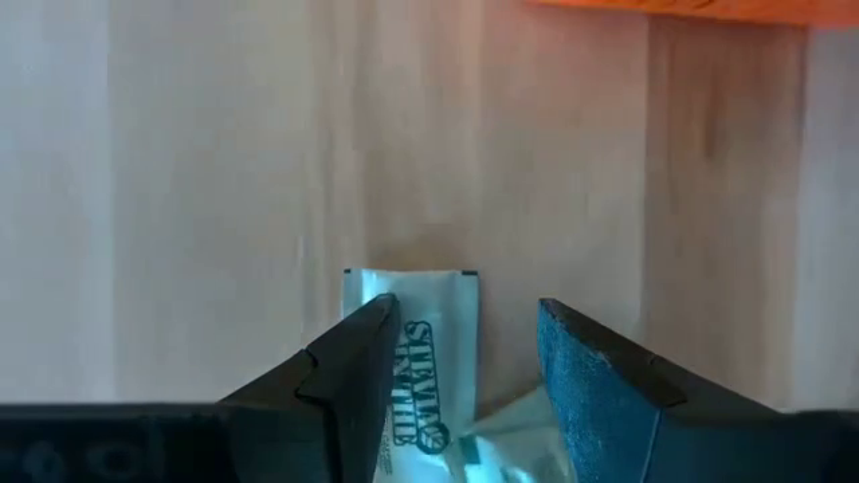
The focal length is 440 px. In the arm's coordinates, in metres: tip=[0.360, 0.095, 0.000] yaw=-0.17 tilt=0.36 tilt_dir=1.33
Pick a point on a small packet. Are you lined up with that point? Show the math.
Small packet: pixel (434, 393)
Spot straight below the gripper: (472, 321)
Offset right in the image: about -0.010 m
Offset up in the image: about -0.018 m
Image right, in the arm's axes = (cos(yaw), sin(yaw)) = (cos(-0.17), sin(-0.17)) = (0.986, -0.169)
Image up, in the arm's axes = (-sin(yaw), cos(yaw)) = (0.169, 0.986)
Move = offset right * image right + offset up * image up = -0.010 * (0.986, -0.169) + (-0.018) * (0.169, 0.986) = (-0.013, -0.016) m
New position = tip + move = (0.360, 0.095) + (-0.013, -0.016) = (0.347, 0.079) m
Distance to move = sqrt((-0.013)^2 + (-0.016)^2) = 0.021 m
Lined up (within 0.02 m)? 0.021 >= 0.02, so no
